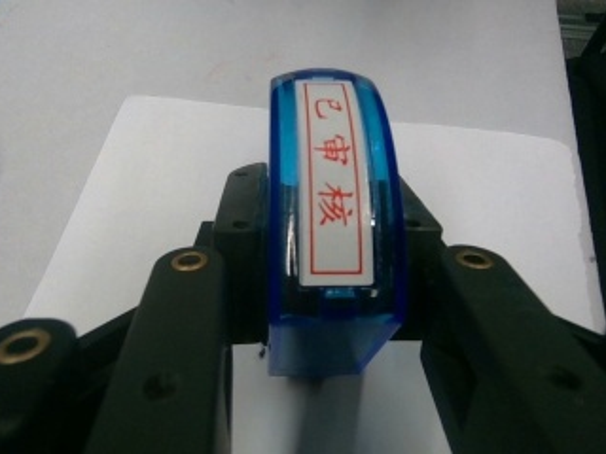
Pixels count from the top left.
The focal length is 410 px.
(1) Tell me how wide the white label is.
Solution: Around 1.3 cm, I'd say.
